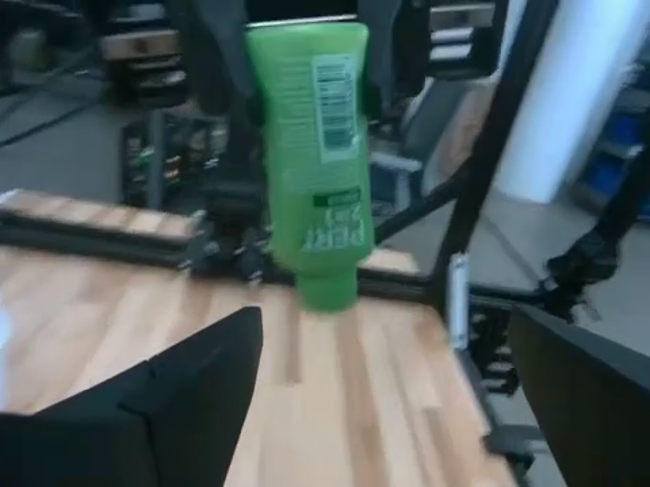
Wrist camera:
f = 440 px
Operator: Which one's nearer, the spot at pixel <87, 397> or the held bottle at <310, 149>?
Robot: The spot at pixel <87, 397> sits closer.
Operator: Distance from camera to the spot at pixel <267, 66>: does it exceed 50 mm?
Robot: yes
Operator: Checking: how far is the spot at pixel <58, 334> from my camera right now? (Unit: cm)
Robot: About 54.2 cm.
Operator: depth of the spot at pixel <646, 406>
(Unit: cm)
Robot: Its depth is about 6.1 cm.
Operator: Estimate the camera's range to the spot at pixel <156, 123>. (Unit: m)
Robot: Maybe 1.982 m.
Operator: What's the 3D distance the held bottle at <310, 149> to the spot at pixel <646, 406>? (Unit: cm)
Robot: 10.6 cm or so.
